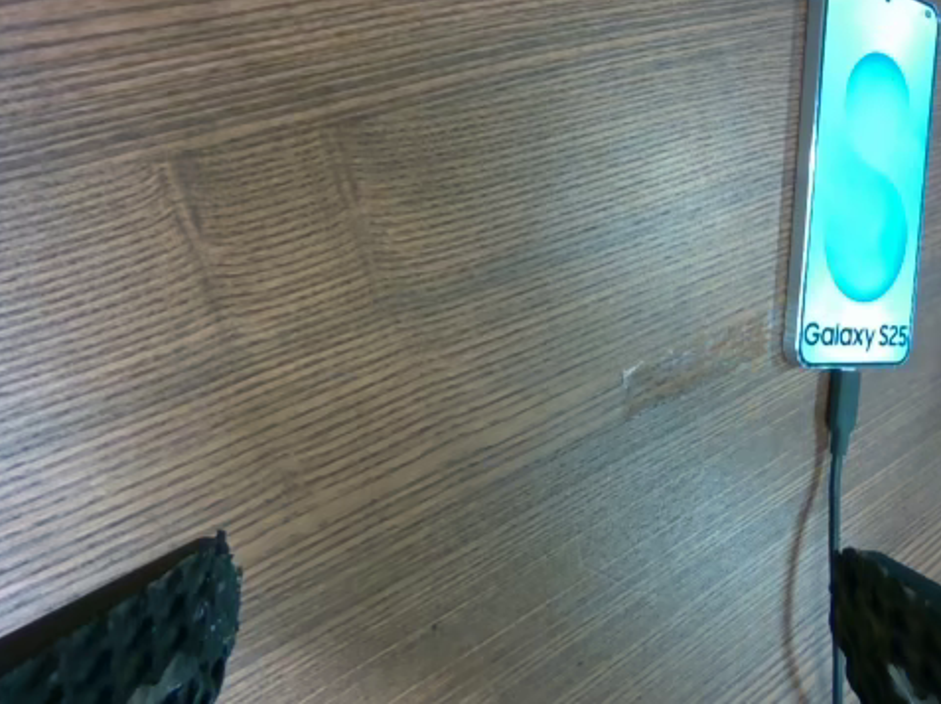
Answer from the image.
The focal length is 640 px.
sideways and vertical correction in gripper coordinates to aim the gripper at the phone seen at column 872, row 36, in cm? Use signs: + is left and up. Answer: -12.0, 7.4
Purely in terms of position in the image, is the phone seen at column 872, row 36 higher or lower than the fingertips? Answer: higher
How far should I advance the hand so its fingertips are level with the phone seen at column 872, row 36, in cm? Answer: 19.0
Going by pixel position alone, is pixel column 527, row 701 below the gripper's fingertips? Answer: yes
